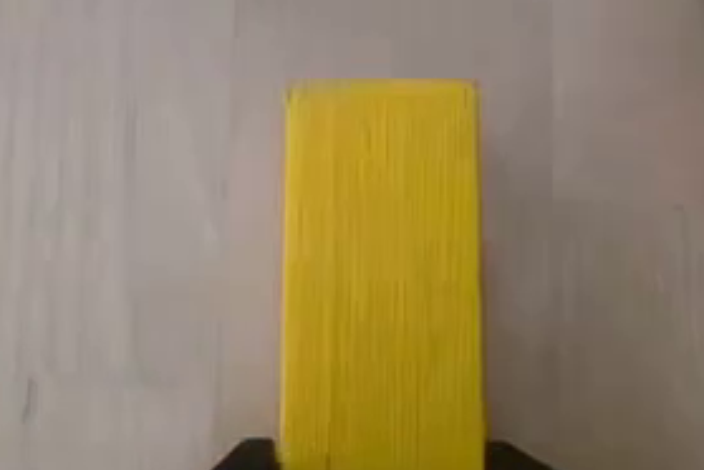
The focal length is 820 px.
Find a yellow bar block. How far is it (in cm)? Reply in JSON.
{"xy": [379, 279], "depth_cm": 9.7}
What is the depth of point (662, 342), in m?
0.113
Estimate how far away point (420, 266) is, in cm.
9.7
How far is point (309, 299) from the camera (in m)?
0.097
